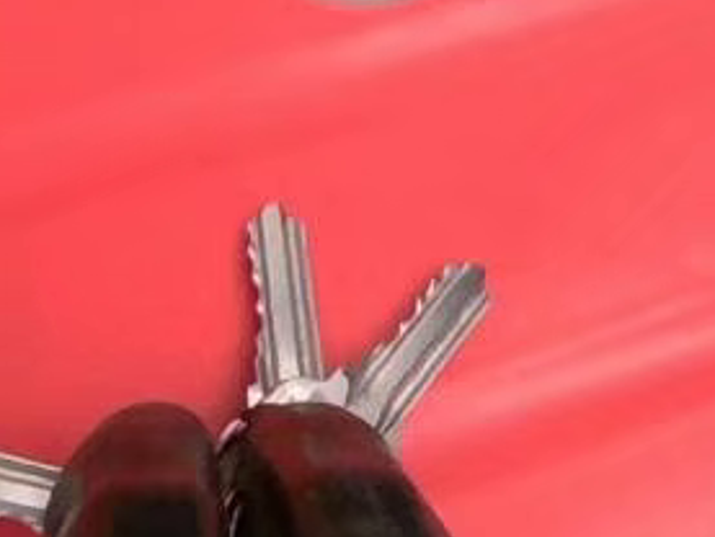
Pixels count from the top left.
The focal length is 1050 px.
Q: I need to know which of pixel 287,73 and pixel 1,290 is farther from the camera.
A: The more distant is pixel 287,73.
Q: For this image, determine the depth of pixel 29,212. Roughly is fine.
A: Estimated at 0.11 metres.
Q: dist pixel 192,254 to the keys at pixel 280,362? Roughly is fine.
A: About 0.02 metres.
